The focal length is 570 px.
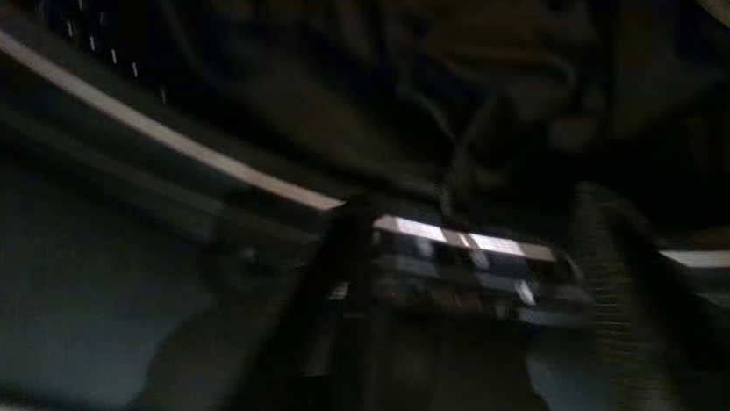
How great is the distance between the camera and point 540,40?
10.26 inches

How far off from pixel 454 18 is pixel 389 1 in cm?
3.3

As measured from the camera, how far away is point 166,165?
20.4 cm

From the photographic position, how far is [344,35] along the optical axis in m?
0.266

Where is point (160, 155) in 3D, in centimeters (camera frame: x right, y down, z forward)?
(-7.0, -1.7, 20.4)

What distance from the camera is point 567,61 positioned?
258 mm

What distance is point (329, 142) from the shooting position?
249 mm

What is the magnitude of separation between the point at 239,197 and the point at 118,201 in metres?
0.039

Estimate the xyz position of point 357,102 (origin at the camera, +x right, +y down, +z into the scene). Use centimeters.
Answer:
(-0.2, -4.6, 25.6)

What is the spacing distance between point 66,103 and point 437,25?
162 millimetres

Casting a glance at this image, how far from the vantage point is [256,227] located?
0.211 meters

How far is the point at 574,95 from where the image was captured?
0.844 feet

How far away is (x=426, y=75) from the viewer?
10.17 inches

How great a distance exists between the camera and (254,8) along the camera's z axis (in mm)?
261

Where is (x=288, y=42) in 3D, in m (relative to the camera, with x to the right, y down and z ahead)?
(-0.033, -0.073, 0.260)
